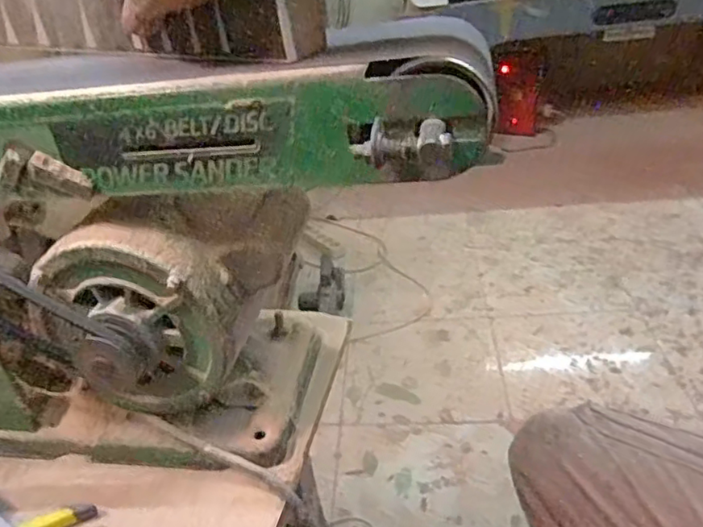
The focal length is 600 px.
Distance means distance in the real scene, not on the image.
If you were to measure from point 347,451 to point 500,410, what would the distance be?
1.200 ft

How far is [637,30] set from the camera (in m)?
2.262

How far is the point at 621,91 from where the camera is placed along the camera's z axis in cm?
249.9

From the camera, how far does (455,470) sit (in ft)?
4.126

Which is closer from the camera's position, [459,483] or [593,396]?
[459,483]

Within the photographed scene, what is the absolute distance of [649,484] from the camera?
552 millimetres

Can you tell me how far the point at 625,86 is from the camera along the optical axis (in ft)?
8.127

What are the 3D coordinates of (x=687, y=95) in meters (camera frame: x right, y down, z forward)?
(1.332, -0.663, 2.463)

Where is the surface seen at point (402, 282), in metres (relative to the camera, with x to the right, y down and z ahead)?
(0.155, 0.062, 1.852)

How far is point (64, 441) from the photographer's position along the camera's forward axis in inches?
17.50

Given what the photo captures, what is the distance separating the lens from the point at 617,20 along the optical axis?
2.253m

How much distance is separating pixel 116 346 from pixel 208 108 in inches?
6.27

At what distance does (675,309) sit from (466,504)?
85.1 cm

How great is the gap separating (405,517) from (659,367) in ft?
2.421

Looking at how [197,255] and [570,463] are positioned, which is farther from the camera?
[570,463]

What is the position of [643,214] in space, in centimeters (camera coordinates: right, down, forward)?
(98.0, -16.0, 205.9)

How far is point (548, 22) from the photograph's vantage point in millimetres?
2294

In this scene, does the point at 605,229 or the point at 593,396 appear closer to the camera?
the point at 593,396

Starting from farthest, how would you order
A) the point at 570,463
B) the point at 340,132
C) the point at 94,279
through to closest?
1. the point at 570,463
2. the point at 94,279
3. the point at 340,132

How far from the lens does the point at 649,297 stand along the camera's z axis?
1.688 meters

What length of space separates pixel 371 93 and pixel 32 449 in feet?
1.241

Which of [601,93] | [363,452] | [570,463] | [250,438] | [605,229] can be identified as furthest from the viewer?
[601,93]

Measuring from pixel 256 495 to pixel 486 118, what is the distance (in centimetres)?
28.4
